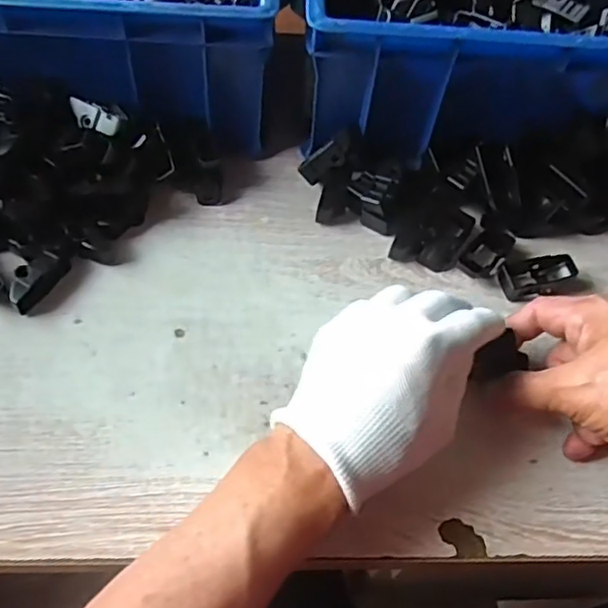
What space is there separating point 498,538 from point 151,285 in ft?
0.873

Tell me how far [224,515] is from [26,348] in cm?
18.1

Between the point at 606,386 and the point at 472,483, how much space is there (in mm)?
96

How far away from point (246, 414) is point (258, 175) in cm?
19.4

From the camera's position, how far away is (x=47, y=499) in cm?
34.7

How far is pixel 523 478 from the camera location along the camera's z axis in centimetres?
37.5

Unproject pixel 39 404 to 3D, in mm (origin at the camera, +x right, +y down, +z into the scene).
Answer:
(-158, 60, 376)

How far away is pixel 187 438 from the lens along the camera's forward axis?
1.220 ft

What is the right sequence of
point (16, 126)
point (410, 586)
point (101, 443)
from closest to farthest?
point (101, 443) → point (16, 126) → point (410, 586)

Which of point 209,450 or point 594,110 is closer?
point 209,450

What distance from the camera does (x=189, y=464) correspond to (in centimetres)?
36.4

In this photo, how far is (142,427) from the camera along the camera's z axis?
0.372 meters

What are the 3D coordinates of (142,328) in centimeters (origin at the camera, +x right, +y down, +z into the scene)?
(-10.5, 1.6, 41.0)

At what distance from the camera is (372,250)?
1.495 feet

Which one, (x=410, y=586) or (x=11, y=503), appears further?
(x=410, y=586)

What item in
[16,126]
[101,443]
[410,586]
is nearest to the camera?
[101,443]

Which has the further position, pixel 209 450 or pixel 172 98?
pixel 172 98

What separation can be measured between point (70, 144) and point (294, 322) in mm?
189

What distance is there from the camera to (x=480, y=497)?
1.204 feet

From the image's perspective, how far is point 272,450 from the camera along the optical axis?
12.75 inches

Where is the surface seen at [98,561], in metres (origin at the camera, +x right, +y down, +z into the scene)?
(-0.109, 0.136, 0.334)

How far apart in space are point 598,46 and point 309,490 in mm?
326

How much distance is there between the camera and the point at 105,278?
42.4 cm
